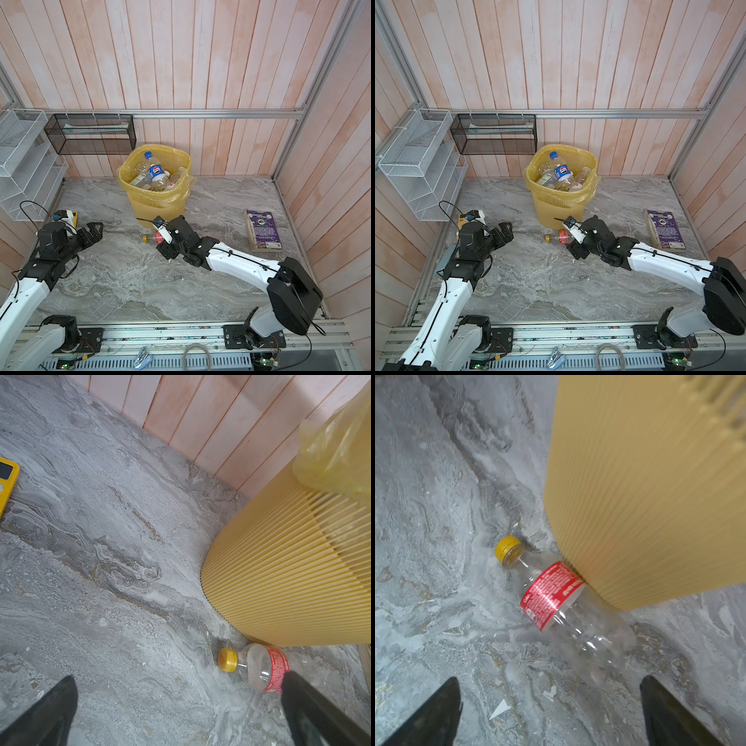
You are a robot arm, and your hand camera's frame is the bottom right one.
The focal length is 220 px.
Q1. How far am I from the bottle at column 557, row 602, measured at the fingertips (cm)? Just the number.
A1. 9.2

